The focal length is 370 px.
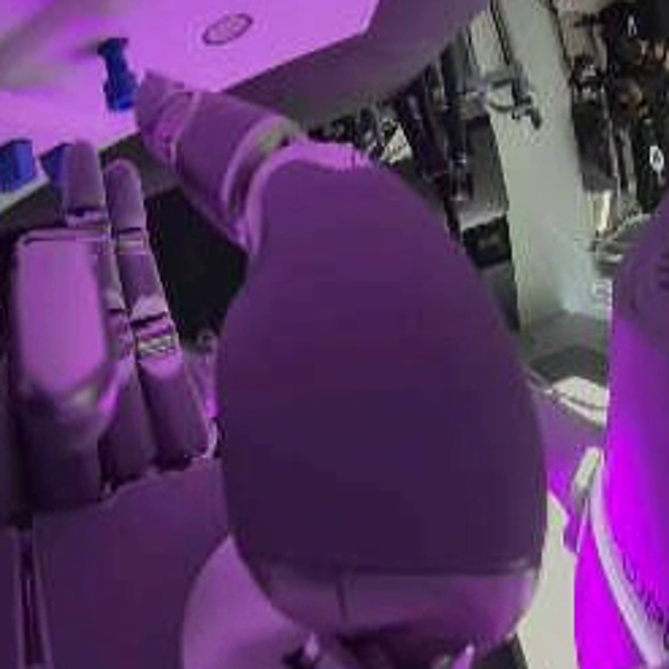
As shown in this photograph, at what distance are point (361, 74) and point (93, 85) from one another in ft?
1.023

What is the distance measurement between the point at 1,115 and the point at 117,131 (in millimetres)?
103

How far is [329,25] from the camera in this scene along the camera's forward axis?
18.8 centimetres

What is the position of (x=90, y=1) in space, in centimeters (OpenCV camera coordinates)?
(-6.6, -7.7, 7.0)

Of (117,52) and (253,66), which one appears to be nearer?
(117,52)

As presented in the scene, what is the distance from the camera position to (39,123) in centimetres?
11.8

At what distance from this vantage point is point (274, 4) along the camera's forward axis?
0.434ft

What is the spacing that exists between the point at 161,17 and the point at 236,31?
4.9cm

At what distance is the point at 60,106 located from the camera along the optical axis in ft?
0.384

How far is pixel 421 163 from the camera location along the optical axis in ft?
2.108

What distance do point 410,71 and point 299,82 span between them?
0.221m

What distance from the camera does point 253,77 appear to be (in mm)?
226

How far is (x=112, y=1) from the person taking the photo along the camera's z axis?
0.075m

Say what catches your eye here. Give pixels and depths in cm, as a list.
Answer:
- small blue plastic peg (117, 74): 9.5 cm

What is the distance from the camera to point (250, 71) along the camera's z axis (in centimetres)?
20.9

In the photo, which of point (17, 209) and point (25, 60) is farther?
point (17, 209)

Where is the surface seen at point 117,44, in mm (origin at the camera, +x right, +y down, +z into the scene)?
(-71, -81, 93)
